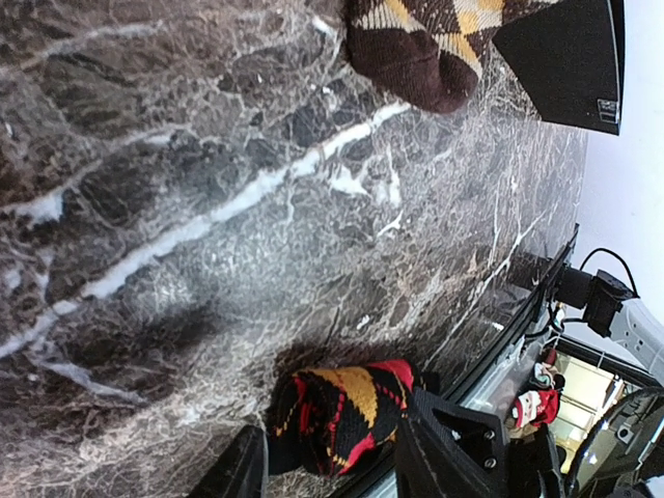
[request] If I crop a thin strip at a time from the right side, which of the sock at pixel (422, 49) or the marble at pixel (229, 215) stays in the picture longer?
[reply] The marble
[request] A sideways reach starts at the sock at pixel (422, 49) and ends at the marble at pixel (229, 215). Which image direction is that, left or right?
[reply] Left
